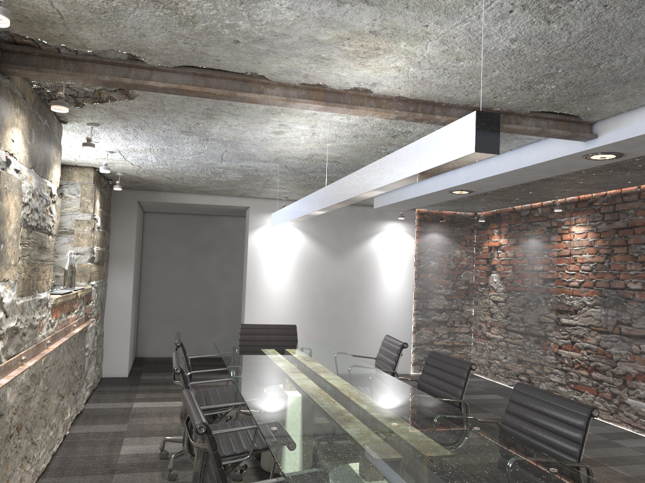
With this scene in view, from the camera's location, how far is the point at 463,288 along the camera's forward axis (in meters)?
6.02

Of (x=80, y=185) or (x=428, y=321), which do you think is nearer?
(x=80, y=185)

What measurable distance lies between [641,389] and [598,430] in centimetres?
54

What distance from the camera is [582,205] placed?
4.33 metres

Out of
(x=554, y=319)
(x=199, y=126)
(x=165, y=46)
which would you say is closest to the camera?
(x=165, y=46)

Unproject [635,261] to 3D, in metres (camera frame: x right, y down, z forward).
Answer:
(2.13, 0.14, 3.81)

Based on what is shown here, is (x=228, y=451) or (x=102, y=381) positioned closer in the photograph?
(x=228, y=451)

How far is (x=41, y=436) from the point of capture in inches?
128

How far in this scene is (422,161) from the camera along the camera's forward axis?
178 centimetres

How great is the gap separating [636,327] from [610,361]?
35 centimetres

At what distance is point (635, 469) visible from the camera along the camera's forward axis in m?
3.72

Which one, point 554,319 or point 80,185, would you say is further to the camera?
point 80,185

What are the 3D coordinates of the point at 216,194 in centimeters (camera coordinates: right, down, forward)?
(-125, -56, 660)

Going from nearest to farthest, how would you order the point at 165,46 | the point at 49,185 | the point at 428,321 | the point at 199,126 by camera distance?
the point at 165,46
the point at 49,185
the point at 199,126
the point at 428,321

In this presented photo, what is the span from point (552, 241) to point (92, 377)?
438cm

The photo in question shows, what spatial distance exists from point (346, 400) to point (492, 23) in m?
1.67

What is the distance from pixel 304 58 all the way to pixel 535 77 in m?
0.98

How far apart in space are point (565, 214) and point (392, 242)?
292cm

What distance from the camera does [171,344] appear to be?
7.77 m

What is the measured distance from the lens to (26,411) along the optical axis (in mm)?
2915

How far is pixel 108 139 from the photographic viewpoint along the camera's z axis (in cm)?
389

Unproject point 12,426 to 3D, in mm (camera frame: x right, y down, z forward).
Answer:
(-1482, 886, 2668)

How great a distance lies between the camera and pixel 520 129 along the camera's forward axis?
9.38ft
